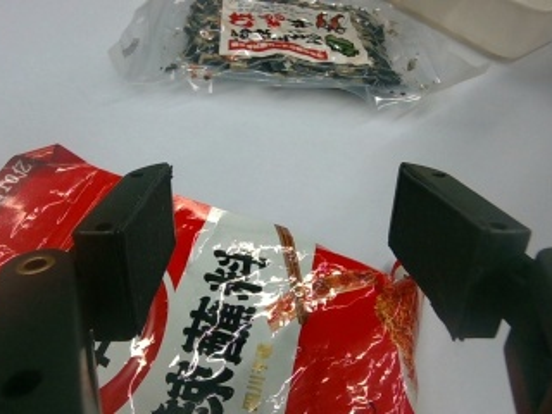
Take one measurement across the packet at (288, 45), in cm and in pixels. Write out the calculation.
Actual size ≈ 31.8 cm
Edges: (125, 29), (473, 64)
Size in pixels = √((473 − 125)² + (64 − 29)²) = 350 px
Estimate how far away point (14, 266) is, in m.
0.073
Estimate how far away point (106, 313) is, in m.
0.079
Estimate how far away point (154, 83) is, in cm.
26.9
